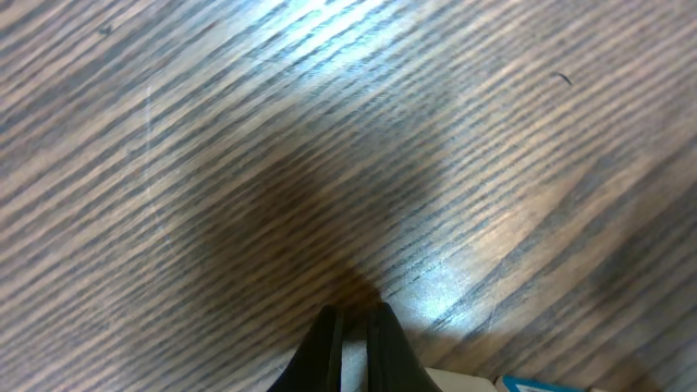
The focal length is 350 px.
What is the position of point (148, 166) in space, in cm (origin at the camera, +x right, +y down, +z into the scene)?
(-4.9, -0.7, 8.5)

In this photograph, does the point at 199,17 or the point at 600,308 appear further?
the point at 600,308

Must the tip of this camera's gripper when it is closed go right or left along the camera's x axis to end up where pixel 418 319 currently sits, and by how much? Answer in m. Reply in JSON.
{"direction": "right", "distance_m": 0.020}

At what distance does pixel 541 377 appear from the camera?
0.345 feet

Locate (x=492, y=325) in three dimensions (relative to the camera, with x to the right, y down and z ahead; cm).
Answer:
(4.1, 3.7, 10.0)

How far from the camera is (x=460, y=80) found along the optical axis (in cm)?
8.6

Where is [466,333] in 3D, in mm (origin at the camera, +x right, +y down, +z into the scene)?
(33, 39, 100)

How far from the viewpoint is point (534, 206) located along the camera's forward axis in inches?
3.70

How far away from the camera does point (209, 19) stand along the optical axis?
79 millimetres

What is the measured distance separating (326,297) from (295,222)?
2.2cm

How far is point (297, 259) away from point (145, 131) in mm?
48

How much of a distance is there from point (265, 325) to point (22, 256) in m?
0.062

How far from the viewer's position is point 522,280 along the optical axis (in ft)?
0.322

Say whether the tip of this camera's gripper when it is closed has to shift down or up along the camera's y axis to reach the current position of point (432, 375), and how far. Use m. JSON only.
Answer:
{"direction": "down", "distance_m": 0.018}

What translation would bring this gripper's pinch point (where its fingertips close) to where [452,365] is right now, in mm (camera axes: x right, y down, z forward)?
(31, 15, 7)

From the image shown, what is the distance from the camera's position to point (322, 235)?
0.091m

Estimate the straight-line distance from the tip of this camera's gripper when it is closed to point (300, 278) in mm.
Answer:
17

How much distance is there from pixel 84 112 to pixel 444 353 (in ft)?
0.366

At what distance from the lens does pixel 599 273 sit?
0.326 ft

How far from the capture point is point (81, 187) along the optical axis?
0.278 feet

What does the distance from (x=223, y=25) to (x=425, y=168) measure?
0.191ft

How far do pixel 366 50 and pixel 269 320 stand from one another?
0.241 feet

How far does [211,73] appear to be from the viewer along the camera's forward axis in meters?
0.082
